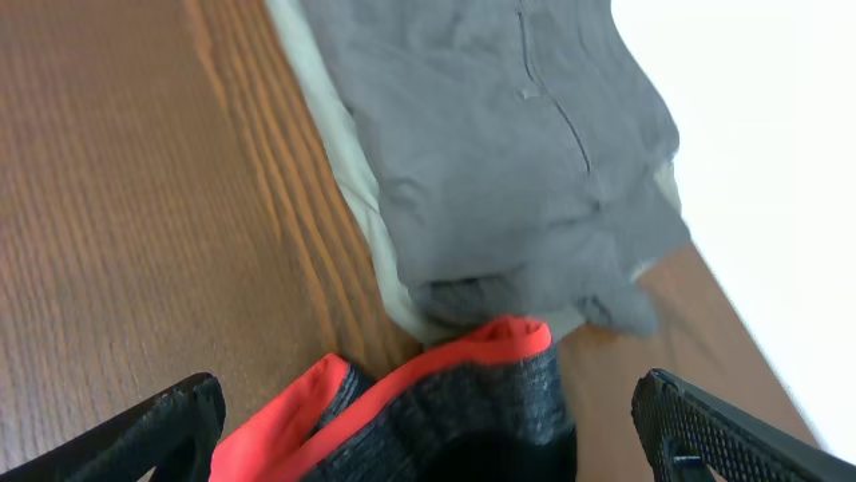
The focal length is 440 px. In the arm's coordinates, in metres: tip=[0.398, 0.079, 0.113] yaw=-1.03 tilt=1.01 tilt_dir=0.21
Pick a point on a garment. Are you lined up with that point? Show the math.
Garment: at (464, 409)
Going straight down, the gripper lands at: (306, 426)
Gap right in the image ≈ 0.061 m
Gap up in the image ≈ 0.009 m
Image right, in the arm's axes = (cos(yaw), sin(yaw)) = (cos(-1.03), sin(-1.03)) = (0.515, -0.857)
Image up, in the arm's axes = (-sin(yaw), cos(yaw)) = (0.857, 0.515)
Move = gap right × image right + gap up × image up = 0.061 × (0.515, -0.857) + 0.009 × (0.857, 0.515) = (0.039, -0.048) m
Goal = tip + move = (0.398, 0.079) + (0.039, -0.048) = (0.437, 0.031) m
Distance to move = √(0.039² + (-0.048)²) = 0.062 m
Lined up (within 0.02 m)? 0.062 ≥ 0.02, so no
